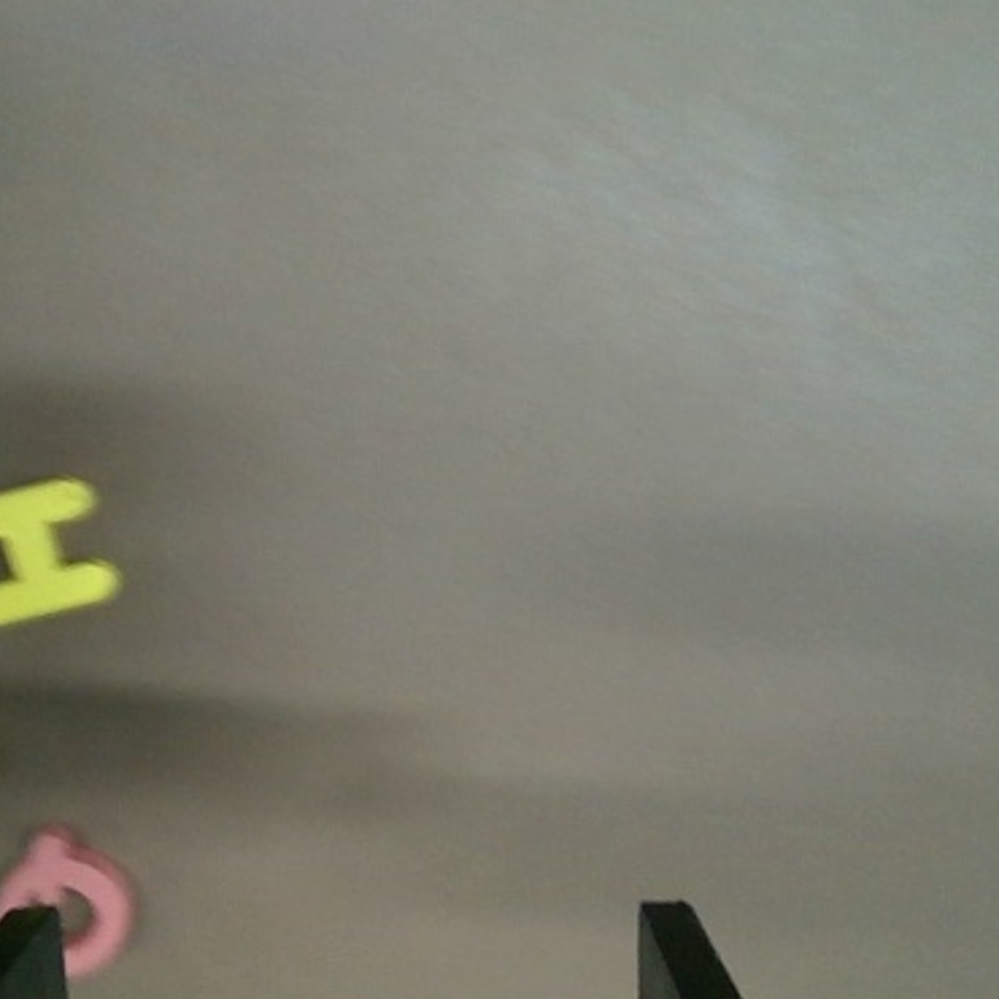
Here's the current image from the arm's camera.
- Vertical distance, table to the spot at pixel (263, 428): 0.0 cm
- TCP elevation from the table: 10.2 cm
